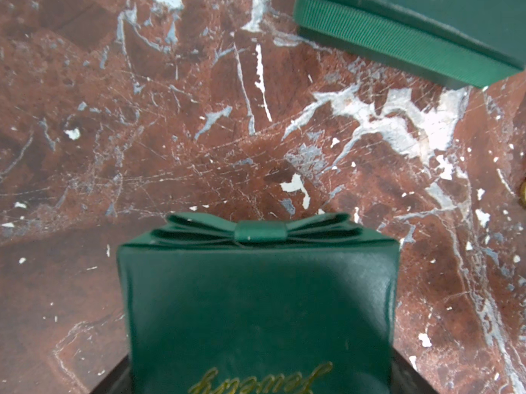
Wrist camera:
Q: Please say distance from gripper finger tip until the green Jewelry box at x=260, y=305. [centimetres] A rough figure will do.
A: 3 centimetres
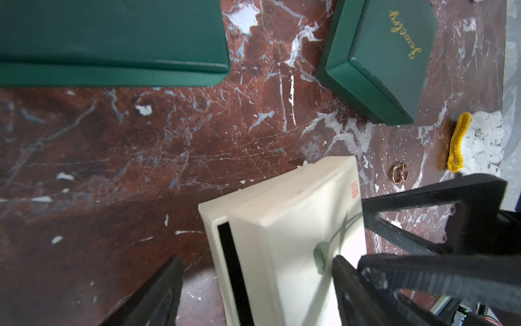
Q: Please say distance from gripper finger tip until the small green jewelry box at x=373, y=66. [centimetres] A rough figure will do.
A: 13 centimetres
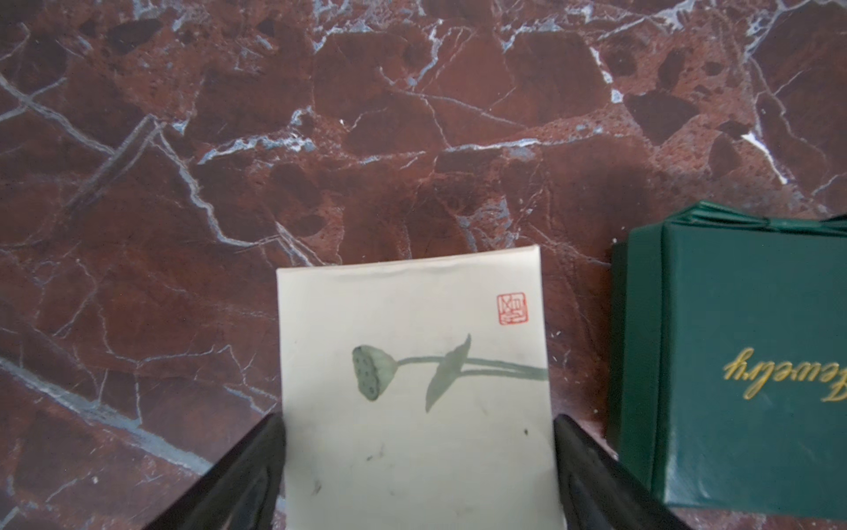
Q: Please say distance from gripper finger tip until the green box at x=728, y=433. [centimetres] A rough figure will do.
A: 10 centimetres
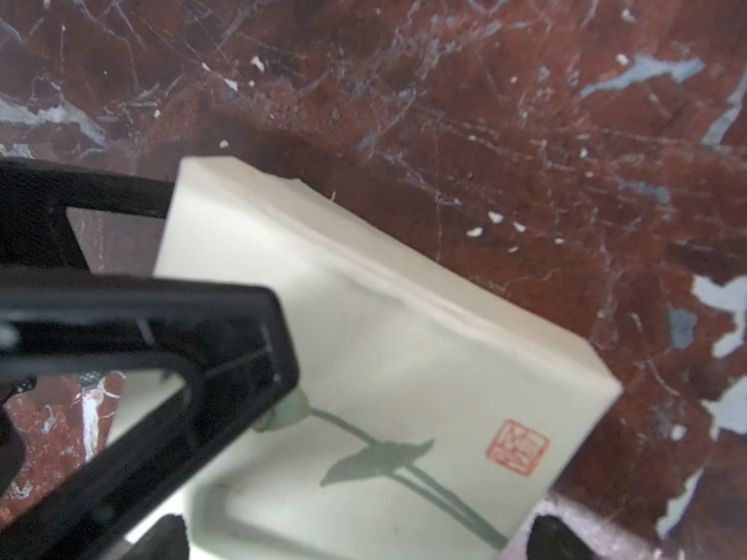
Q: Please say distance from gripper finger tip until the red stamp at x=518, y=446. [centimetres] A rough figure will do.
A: 4 centimetres
